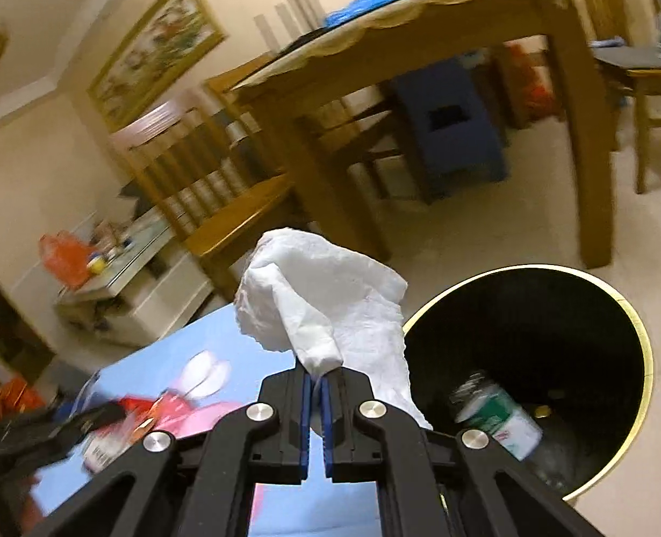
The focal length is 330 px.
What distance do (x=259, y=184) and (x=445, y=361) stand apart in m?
1.037

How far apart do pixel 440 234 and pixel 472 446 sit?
1.223 meters

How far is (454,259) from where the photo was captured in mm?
1062

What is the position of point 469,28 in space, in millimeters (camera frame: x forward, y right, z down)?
(474, 278, -460)

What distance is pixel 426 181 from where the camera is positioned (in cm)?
136.8

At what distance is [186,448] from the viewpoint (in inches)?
2.69

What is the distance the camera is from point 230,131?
3.961 feet

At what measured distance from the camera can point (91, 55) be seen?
84.64 inches

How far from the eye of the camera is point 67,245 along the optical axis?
1.594 metres

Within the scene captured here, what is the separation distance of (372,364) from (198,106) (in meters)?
1.327

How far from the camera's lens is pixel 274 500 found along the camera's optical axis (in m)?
0.196

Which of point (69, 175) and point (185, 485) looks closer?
point (185, 485)

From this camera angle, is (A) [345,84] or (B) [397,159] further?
(B) [397,159]

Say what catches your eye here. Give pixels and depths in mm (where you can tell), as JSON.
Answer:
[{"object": "crumpled tissue", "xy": [323, 291], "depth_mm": 129}, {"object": "bin", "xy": [629, 323]}]

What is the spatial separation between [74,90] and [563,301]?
14.172ft

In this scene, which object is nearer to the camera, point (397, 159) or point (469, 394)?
point (469, 394)

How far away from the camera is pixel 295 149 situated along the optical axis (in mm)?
785

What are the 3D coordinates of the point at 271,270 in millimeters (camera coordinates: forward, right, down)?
(123, -22, 1)
